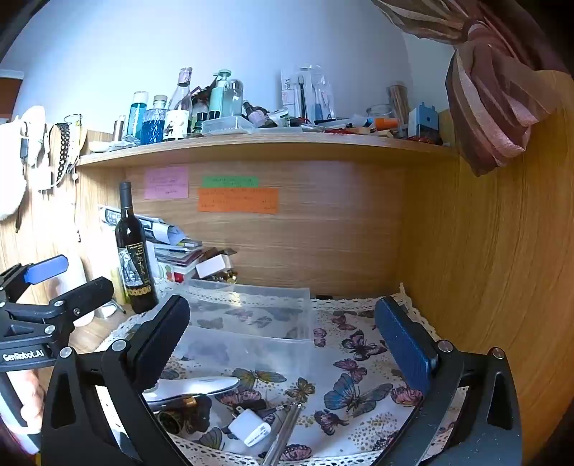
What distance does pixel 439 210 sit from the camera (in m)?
0.33

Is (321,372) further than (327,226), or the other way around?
(327,226)

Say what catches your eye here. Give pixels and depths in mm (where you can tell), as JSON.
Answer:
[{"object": "metal rod", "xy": [287, 430]}, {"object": "charger plug", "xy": [251, 427], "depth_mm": 167}]

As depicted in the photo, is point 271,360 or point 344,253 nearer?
point 271,360

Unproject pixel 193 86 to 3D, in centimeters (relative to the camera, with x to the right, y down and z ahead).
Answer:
(-24.7, -42.4, 47.7)

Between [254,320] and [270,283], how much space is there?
15.1 centimetres

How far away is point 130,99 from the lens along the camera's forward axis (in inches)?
19.10

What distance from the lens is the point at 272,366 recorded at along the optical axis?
0.29m

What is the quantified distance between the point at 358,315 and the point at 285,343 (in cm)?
23.6

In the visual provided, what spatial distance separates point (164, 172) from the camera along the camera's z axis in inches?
20.45

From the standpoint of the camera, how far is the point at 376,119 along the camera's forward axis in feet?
0.98

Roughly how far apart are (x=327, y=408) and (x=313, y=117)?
1.744 ft

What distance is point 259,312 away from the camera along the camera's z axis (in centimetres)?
45.9

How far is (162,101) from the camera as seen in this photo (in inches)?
12.94

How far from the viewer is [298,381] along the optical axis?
0.895 feet

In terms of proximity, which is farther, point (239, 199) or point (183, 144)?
point (239, 199)

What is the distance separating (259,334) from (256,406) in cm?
16.7

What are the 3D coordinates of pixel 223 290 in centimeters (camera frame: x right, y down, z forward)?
(-12.3, 11.0, 44.3)
